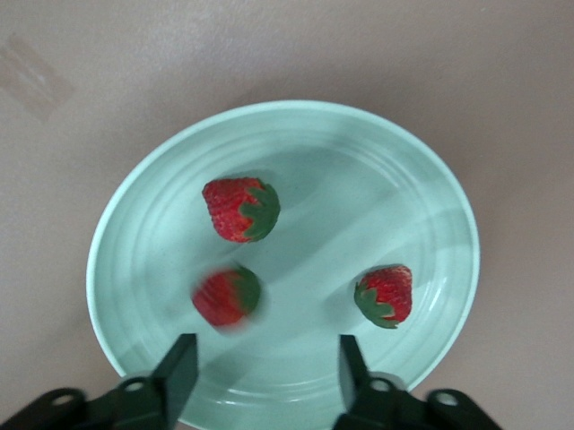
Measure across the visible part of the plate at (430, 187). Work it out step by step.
Real span ≈ 19.2 cm
Edge pixels: (87, 265), (479, 265)
Apparent span = 479 - 87 = 392 px
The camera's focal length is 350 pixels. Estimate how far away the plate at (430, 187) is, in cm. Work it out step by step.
Distance = focal length · real span / apparent span = 350 · 19.2 / 392 = 17.1 cm
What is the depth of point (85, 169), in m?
0.165
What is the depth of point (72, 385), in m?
0.207
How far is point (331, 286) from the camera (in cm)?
19.9
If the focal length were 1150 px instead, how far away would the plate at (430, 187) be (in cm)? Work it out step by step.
Distance = focal length · real span / apparent span = 1150 · 19.2 / 392 = 56.3 cm
